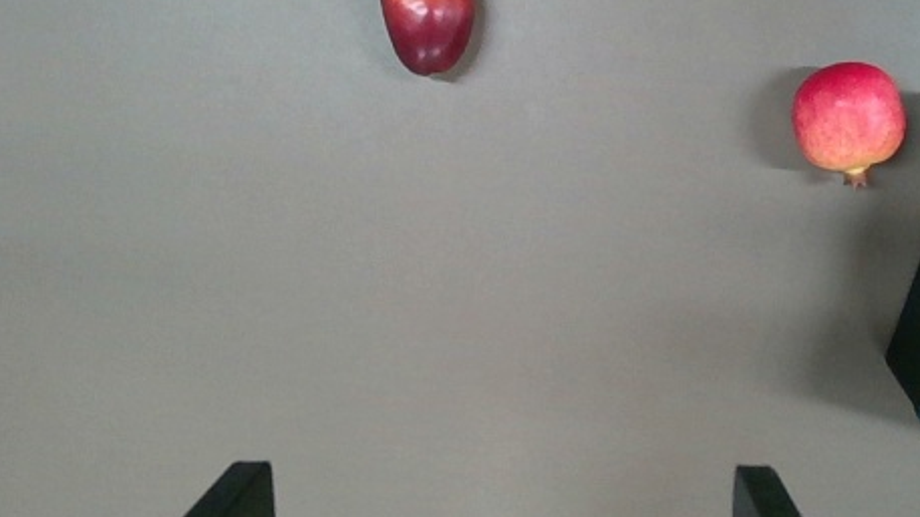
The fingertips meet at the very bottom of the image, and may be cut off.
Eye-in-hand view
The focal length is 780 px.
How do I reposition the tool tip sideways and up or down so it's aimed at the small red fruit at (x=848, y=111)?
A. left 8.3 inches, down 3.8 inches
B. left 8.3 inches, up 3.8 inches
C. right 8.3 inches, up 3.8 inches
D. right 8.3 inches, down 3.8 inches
C
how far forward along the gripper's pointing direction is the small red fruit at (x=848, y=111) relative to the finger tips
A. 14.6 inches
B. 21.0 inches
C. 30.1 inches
A
